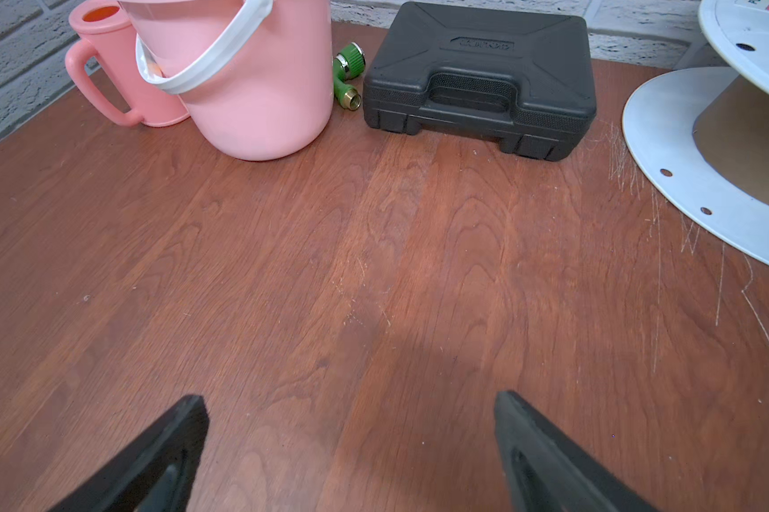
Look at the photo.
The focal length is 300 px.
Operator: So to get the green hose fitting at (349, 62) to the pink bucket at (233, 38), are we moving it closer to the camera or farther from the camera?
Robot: closer
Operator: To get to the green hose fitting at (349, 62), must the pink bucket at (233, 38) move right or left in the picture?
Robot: right
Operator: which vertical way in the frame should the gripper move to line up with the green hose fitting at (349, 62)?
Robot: up
